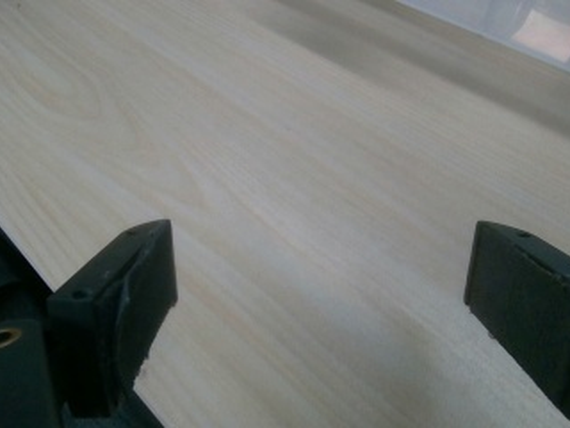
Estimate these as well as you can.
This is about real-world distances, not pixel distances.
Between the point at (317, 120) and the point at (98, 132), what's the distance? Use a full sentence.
Measured point to point, the point at (317, 120) and the point at (98, 132) are 10.2 centimetres apart.
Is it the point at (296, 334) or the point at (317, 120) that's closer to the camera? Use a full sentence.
Checking the point at (296, 334) against the point at (317, 120), the one with less depth is the point at (296, 334).
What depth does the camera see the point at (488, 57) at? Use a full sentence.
The z-distance from the camera to the point at (488, 57) is 18.1 centimetres.
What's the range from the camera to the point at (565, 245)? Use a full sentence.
The point at (565, 245) is at a depth of 13.8 centimetres.
